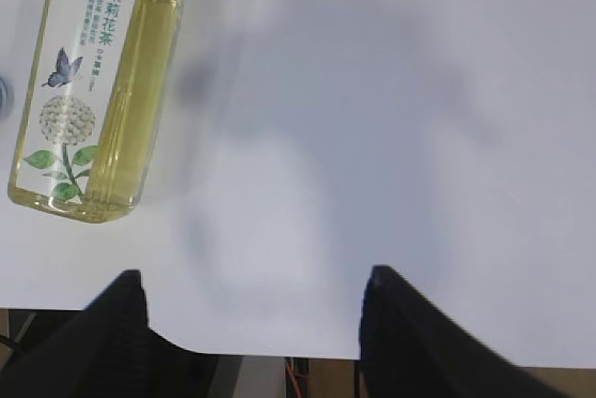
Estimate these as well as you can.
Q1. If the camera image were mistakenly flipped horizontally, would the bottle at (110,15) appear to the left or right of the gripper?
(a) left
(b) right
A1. (b)

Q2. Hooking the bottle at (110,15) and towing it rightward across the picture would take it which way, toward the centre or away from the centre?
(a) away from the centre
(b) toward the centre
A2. (b)

